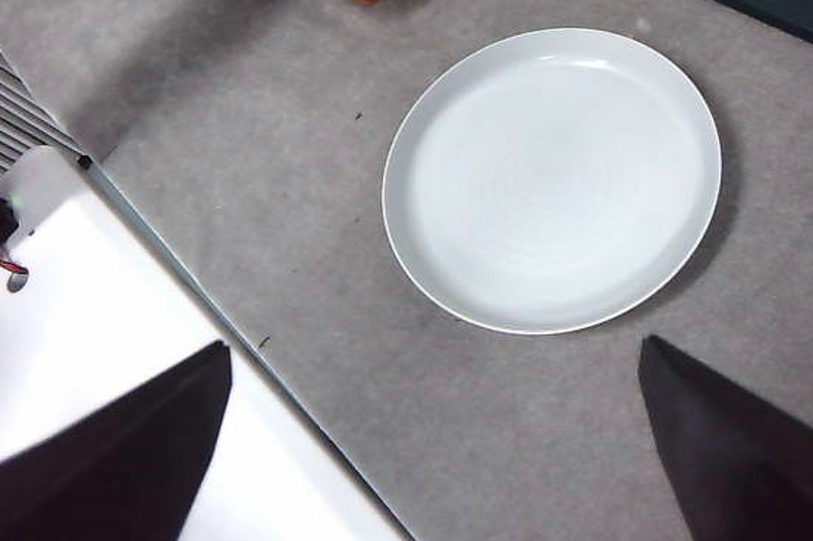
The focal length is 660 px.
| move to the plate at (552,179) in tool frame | 7 cm to the right, 5 cm down, 25 cm forward |
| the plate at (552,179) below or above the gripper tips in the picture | above |
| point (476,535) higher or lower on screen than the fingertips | lower |
